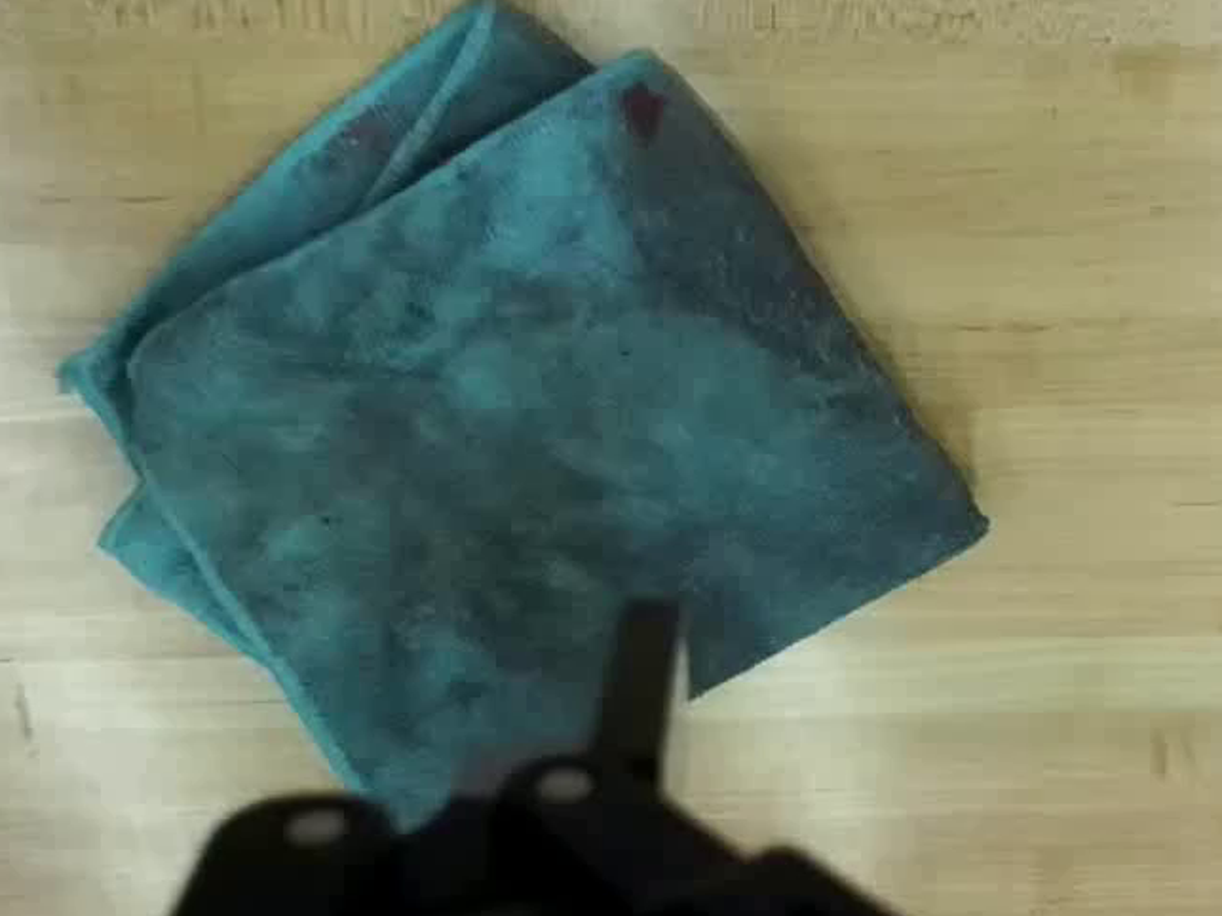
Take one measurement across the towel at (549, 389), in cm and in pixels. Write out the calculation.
Actual span ~ 21.1 cm
Edges: (207, 624), (787, 227)
Span in pixels = sqrt((787 - 207)**2 + (624 - 227)**2) = 703 px
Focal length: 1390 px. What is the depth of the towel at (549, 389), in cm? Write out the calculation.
Depth = focal length * actual span / span in pixels = 1390 * 21.1 / 703 = 41.7 cm
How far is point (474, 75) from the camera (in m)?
0.37
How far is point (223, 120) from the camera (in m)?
0.39
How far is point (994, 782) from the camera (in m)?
0.47
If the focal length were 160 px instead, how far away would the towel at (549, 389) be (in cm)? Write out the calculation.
Depth = focal length * actual span / span in pixels = 160 * 21.1 / 703 = 4.8 cm
